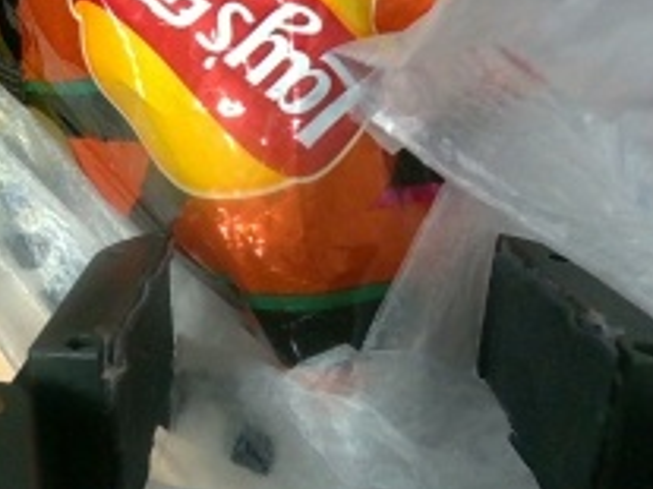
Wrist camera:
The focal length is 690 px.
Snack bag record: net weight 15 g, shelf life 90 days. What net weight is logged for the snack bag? The snack bag's logged net weight is 15 g.
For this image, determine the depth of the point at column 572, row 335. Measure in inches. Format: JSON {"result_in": 3.4}
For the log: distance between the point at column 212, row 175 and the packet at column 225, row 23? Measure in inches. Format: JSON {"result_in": 1.0}
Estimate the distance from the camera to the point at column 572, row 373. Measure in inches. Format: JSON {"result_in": 3.4}
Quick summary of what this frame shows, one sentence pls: An orange, yellow and red Lay's bag sits among translucent plastic wrapping, with two dark gripper jaws at the lower left and right.
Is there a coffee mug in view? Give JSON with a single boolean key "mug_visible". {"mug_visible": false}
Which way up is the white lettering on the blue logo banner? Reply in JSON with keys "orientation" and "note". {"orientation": "roughly upside down, tilted", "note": "the banner is red, not blue"}
